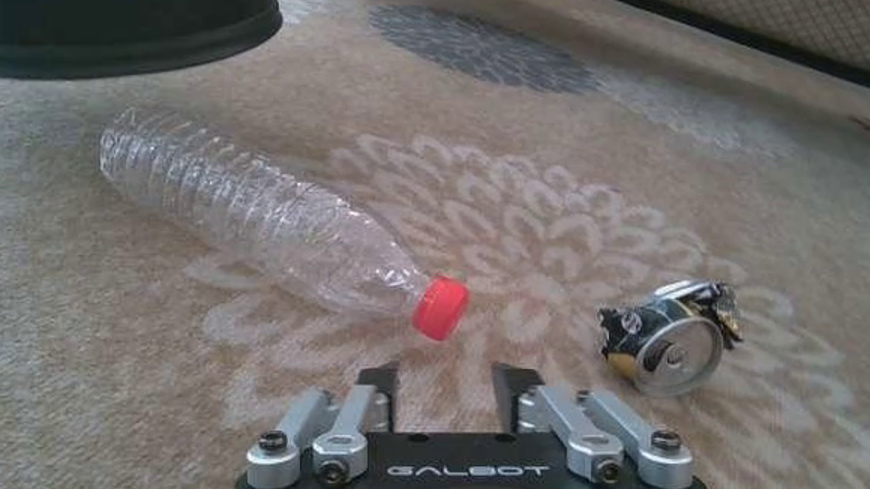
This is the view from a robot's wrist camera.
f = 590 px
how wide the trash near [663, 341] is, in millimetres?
77 millimetres
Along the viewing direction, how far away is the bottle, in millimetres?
301 millimetres
